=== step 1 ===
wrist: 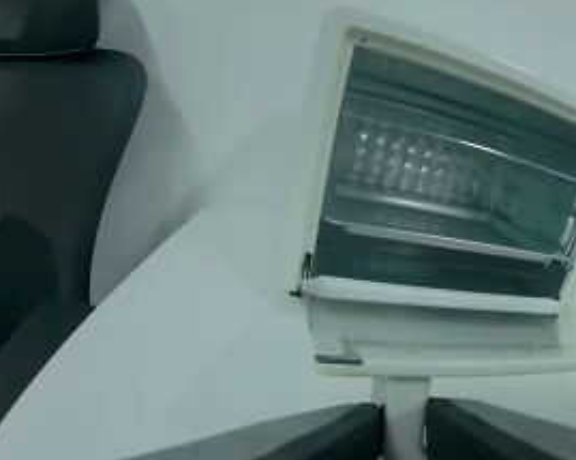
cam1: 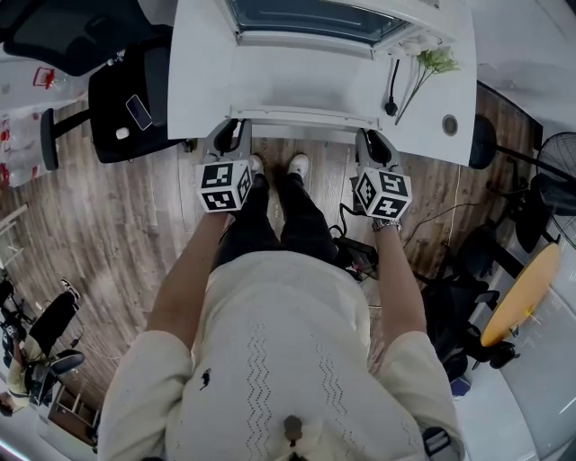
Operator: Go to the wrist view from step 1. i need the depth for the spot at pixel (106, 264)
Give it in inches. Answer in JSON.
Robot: {"answer_in": 27.9}
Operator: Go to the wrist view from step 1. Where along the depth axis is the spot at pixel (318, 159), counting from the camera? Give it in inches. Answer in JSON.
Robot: {"answer_in": 10.7}
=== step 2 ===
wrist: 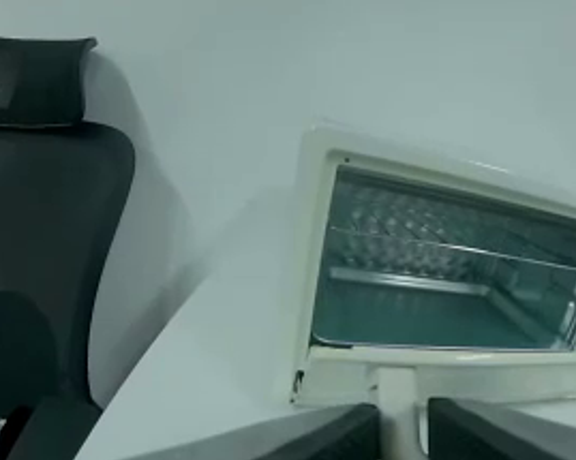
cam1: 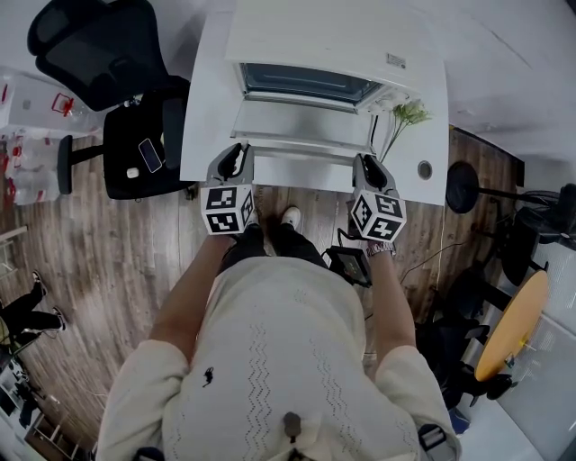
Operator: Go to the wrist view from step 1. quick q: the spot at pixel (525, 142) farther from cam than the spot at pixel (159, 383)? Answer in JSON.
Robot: {"answer": true}
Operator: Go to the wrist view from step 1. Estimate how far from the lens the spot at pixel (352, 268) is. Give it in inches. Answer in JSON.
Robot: {"answer_in": 12.6}
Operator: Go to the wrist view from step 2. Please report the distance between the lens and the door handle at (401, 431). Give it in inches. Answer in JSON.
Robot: {"answer_in": 3.7}
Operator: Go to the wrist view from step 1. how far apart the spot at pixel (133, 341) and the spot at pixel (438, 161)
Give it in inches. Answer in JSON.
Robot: {"answer_in": 18.9}
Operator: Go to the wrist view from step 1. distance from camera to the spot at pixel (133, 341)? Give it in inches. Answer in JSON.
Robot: {"answer_in": 10.4}
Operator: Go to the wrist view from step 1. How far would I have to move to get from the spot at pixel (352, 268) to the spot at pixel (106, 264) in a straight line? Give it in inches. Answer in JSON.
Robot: {"answer_in": 23.8}
